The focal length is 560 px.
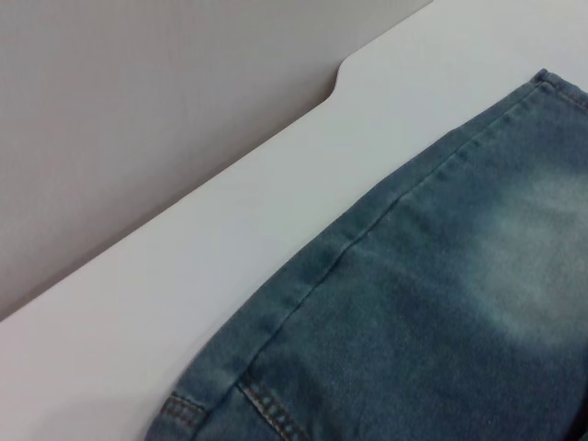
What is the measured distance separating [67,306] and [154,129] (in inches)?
4.56

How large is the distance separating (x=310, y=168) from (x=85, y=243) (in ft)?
0.53

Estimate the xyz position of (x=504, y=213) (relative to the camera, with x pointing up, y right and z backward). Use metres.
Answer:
(0.006, 0.149, -0.389)

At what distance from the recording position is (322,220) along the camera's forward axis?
0.37 metres

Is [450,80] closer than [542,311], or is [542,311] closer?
[542,311]

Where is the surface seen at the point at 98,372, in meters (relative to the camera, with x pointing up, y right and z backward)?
(-0.079, -0.100, -0.297)

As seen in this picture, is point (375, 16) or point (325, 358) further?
point (375, 16)

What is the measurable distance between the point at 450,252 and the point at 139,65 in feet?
0.72

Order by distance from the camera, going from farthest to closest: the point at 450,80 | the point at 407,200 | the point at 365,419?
1. the point at 450,80
2. the point at 407,200
3. the point at 365,419

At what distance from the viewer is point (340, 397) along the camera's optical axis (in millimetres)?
297

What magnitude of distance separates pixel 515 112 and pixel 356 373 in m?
0.27

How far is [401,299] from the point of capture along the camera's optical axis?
338 millimetres

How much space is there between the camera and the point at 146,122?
33.4 cm

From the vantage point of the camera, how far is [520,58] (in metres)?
0.51

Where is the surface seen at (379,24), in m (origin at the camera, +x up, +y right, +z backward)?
(0.175, 0.080, -0.497)

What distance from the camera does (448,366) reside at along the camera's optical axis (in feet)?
1.03

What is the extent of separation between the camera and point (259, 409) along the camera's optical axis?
11.41 inches

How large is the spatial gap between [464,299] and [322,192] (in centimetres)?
11.8

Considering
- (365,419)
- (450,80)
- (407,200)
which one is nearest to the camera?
(365,419)

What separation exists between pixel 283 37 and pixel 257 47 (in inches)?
1.01

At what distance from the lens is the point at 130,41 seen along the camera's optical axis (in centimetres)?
29.0

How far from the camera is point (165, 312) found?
0.32 metres

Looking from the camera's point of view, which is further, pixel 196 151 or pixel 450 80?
pixel 450 80
